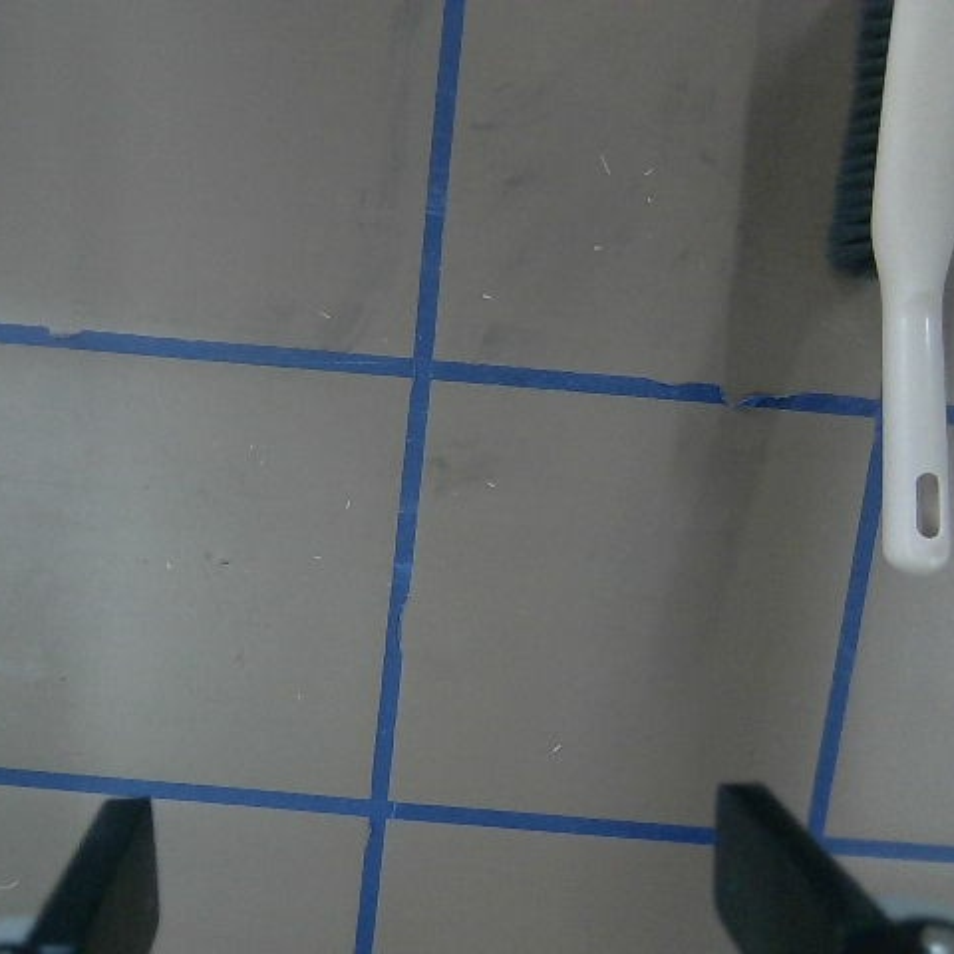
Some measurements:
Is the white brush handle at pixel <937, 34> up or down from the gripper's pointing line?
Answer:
In the tool frame, the vertical direction toward the white brush handle at pixel <937, 34> is up.
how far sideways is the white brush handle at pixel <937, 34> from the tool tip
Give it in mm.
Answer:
Something like 229 mm to the right.
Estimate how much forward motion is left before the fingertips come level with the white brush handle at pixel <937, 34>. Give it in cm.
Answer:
The white brush handle at pixel <937, 34> is 25.3 cm ahead.
